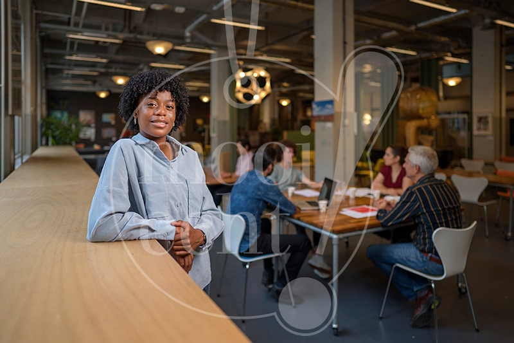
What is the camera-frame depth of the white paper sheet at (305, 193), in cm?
426.4
